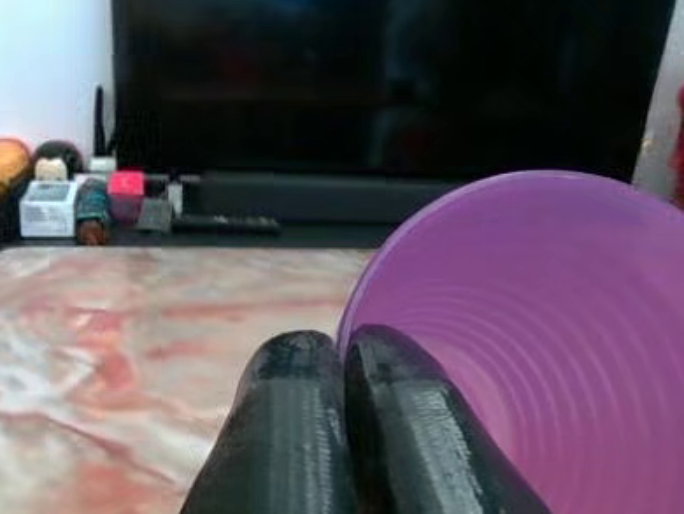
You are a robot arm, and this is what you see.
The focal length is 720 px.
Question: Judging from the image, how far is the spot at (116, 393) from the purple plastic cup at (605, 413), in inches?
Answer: Estimated: 14.0 inches.

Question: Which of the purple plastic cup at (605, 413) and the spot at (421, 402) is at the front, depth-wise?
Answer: The spot at (421, 402).

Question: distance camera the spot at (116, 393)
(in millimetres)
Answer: It's about 434 millimetres away.

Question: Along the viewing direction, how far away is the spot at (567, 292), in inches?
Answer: The camera is 5.5 inches from the spot at (567, 292).

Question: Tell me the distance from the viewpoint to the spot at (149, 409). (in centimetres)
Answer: It's about 42.0 centimetres away.

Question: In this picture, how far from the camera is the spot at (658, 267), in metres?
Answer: Estimated at 0.127 metres.

